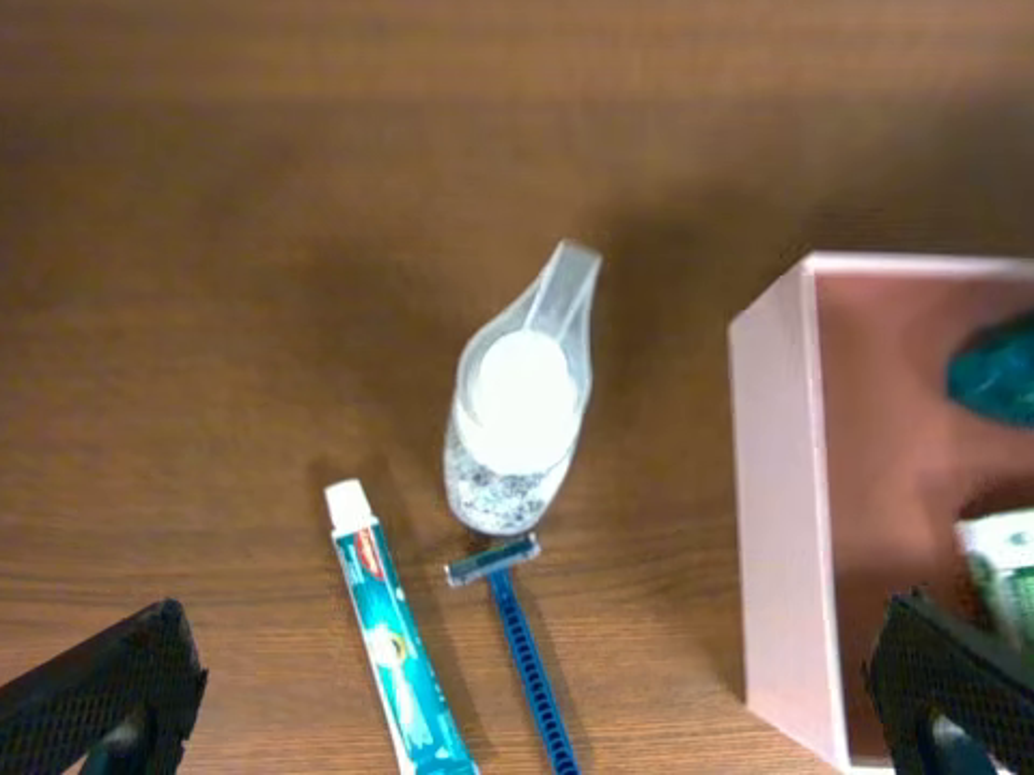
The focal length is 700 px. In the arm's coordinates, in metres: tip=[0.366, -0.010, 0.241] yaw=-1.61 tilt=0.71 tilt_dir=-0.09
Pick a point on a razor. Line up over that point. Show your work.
Razor: at (498, 565)
Going straight down, the gripper lands at: (514, 588)
Offset right in the picture ~ -0.008 m
Offset up in the picture ~ 0.011 m
Picture right, in the arm's axes = (cos(yaw), sin(yaw)) = (cos(-1.61), sin(-1.61)) = (-0.039, -0.999)
Picture up, in the arm's axes = (-sin(yaw), cos(yaw)) = (0.999, -0.039)
Move = offset right * picture right + offset up * picture up = -0.008 * (-0.039, -0.999) + 0.011 * (0.999, -0.039) = (0.011, 0.008) m
New position = tip + move = (0.366, -0.010) + (0.011, 0.008) = (0.377, -0.002) m
Length of the move = sqrt(0.011**2 + 0.008**2) = 0.014 m
Lined up before moving (within 0.02 m)? 0.014 < 0.02, so yes
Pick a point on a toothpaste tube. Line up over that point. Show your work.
Toothpaste tube: at (390, 649)
Going straight down, the gripper lands at: (514, 588)
Offset right in the picture ~ -0.056 m
Offset up in the picture ~ -0.027 m
Picture right, in the arm's axes = (cos(yaw), sin(yaw)) = (cos(-1.61), sin(-1.61)) = (-0.039, -0.999)
Picture up, in the arm's axes = (-sin(yaw), cos(yaw)) = (0.999, -0.039)
Move = offset right * picture right + offset up * picture up = -0.056 * (-0.039, -0.999) + (-0.027) * (0.999, -0.039) = (-0.025, 0.057) m
New position = tip + move = (0.366, -0.010) + (-0.025, 0.057) = (0.341, 0.047) m
Length of the move = sqrt((-0.025)**2 + 0.057**2) = 0.062 m
Lined up before moving (within 0.02 m)? 0.062 >= 0.02, so no
